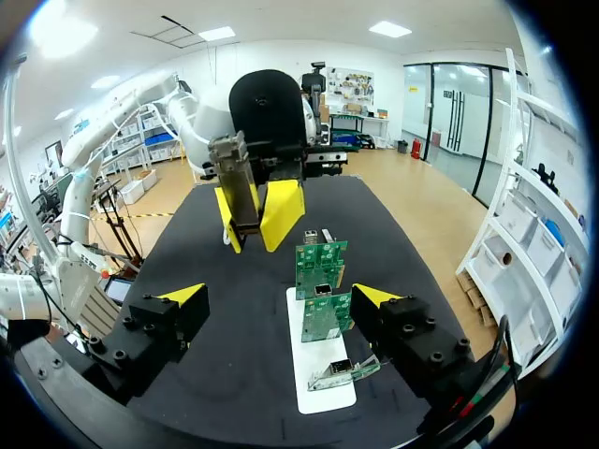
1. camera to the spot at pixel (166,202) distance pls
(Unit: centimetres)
223.2
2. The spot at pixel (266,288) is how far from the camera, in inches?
13.9
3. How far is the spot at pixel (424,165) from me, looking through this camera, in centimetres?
323.0
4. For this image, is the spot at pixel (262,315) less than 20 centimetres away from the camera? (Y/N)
N
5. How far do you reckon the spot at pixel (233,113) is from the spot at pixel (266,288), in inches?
11.8
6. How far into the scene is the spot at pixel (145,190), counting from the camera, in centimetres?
257.2
